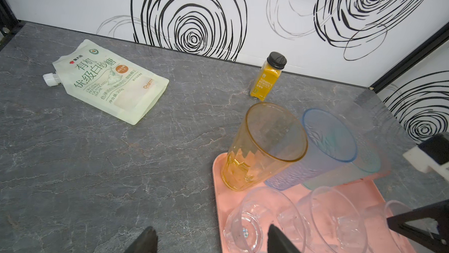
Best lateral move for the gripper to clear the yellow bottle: left.
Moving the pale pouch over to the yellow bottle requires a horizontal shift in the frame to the right.
